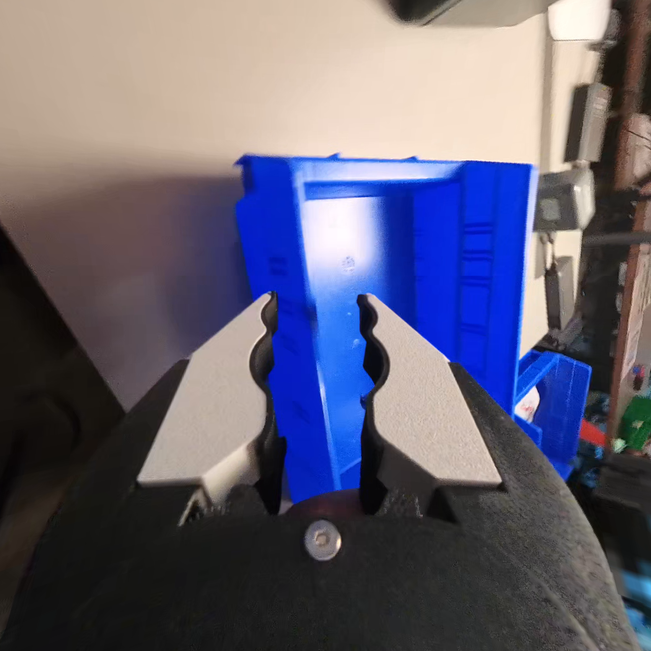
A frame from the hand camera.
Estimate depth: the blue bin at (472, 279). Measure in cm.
27.8 centimeters, roughly.
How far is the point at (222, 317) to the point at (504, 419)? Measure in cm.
That's roughly 18.7 centimeters.
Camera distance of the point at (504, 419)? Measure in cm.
The depth is 7.8 centimeters.
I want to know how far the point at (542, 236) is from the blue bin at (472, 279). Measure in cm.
About 32.2 centimeters, straight-line.
